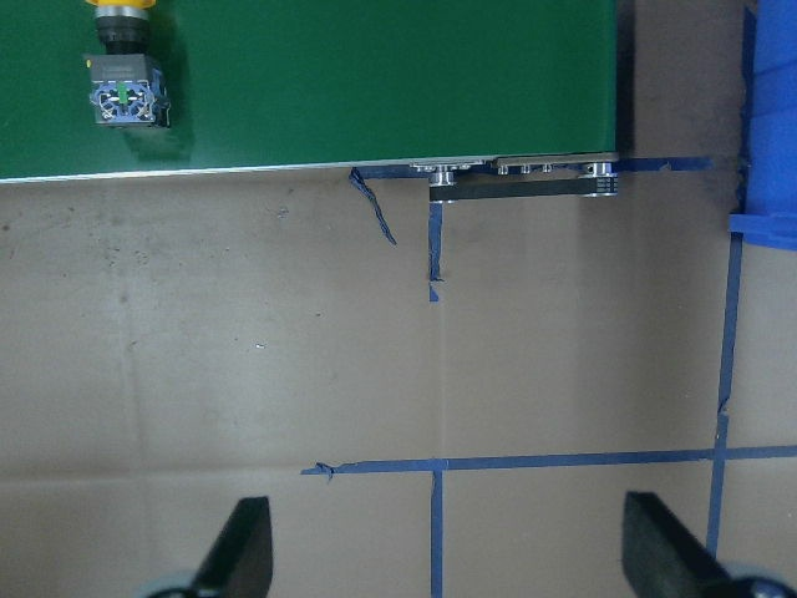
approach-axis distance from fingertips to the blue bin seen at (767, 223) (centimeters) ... 26
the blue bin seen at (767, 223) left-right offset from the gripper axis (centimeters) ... 24 right
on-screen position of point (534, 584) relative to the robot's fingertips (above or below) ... below
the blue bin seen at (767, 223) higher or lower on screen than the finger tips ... higher
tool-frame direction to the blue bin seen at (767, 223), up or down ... up
